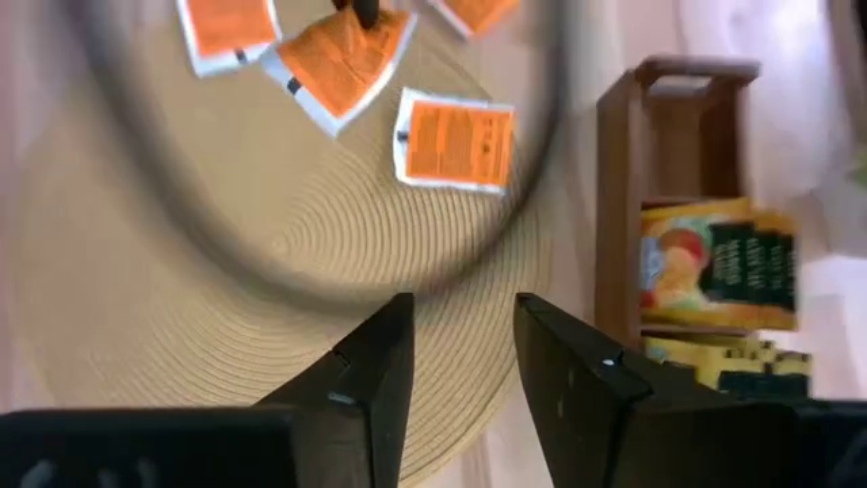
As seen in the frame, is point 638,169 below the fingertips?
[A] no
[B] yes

[A] no

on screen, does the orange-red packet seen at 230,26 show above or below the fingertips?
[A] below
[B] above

[B] above

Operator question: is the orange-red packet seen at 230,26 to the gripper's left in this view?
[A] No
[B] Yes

[B] Yes

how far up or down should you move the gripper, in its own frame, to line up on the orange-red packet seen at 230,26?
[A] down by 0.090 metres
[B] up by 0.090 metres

[B] up by 0.090 metres

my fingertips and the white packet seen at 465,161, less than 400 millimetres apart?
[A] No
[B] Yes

[B] Yes

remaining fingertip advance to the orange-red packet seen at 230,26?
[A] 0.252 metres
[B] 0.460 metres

[A] 0.252 metres

